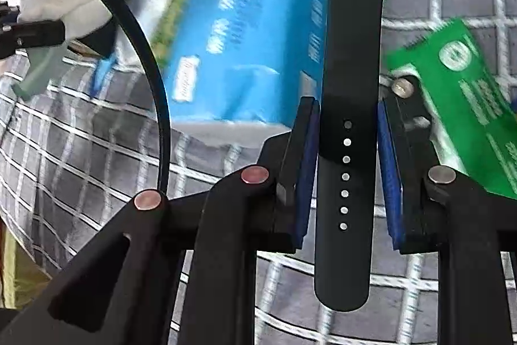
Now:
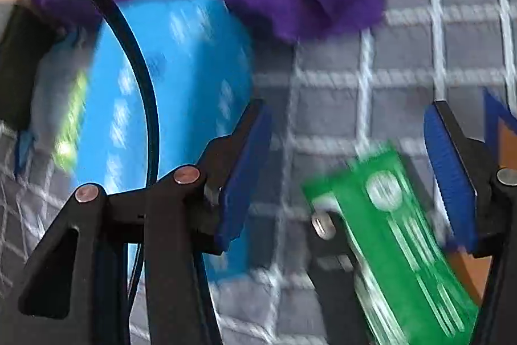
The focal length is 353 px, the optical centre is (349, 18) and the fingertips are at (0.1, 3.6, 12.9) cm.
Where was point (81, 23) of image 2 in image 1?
out of view
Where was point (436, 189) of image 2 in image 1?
[499, 56]
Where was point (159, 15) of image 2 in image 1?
out of view
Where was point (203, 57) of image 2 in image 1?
out of view
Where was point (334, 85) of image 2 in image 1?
out of view
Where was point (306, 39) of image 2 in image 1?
out of view
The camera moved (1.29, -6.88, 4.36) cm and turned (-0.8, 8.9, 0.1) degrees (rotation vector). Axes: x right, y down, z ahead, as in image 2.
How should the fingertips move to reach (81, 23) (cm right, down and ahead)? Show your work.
Same point in image 1: out of view, so can't triangulate
Estimated depth ≈ 24.5 cm
Right of the camera ≈ -23.7 cm
Down from the camera ≈ 0.5 cm
From the fingertips = (right, down, depth) - fingertips = (-23.7, 0.5, 24.5) - (0.1, 3.6, 12.9) = (-23.8, -3.1, 11.6) cm
If I closed now, would that point be between the fingertips? no
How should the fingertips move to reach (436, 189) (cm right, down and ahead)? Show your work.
Same point in image 1: (499, 56)
Lens distortion: too large to triangulate
Estimated depth ≈ 16.3 cm
Right of the camera ≈ 4.5 cm
Down from the camera ≈ 8.8 cm
From the fingertips = (right, down, depth) - fingertips = (4.5, 8.8, 16.3) - (0.1, 3.6, 12.9) = (4.4, 5.2, 3.4) cm
If I closed now, would that point be between the fingertips? no
